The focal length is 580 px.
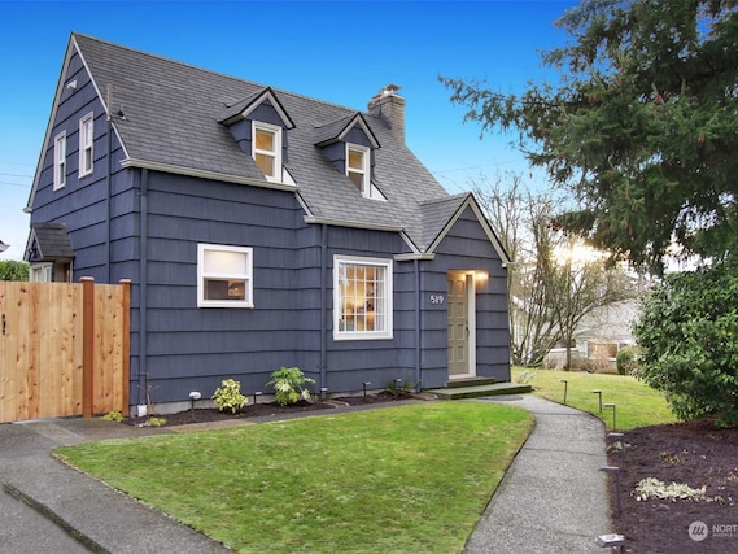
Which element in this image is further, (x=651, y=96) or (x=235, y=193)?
(x=235, y=193)

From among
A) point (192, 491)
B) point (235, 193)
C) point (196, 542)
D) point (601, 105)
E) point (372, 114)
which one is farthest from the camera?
point (372, 114)

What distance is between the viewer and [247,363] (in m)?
10.7

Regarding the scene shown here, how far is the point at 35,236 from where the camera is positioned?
36.9 feet

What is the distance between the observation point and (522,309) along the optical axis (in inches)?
954

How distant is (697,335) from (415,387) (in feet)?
19.8

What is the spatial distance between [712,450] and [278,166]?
8766mm

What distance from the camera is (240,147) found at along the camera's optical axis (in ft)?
38.1

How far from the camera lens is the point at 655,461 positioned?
6473mm

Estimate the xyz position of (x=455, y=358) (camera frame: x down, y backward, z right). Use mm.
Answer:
(1882, -13388, 2000)

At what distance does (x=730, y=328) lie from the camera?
7.16 metres

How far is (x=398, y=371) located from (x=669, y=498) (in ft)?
25.1

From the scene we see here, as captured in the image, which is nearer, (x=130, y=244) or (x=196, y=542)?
(x=196, y=542)

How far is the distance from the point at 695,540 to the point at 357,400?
772 centimetres

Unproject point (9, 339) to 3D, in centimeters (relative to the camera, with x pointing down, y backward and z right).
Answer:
(90, -840, -518)

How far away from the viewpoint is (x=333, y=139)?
1327 centimetres

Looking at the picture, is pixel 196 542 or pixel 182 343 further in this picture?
pixel 182 343

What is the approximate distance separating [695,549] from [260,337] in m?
8.20

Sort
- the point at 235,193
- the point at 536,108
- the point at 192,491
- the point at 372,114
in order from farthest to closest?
1. the point at 372,114
2. the point at 235,193
3. the point at 536,108
4. the point at 192,491

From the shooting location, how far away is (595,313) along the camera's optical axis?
964 inches

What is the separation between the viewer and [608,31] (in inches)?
346

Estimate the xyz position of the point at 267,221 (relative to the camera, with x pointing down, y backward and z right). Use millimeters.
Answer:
(-1077, -11244, -1956)

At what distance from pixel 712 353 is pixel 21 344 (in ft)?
31.2
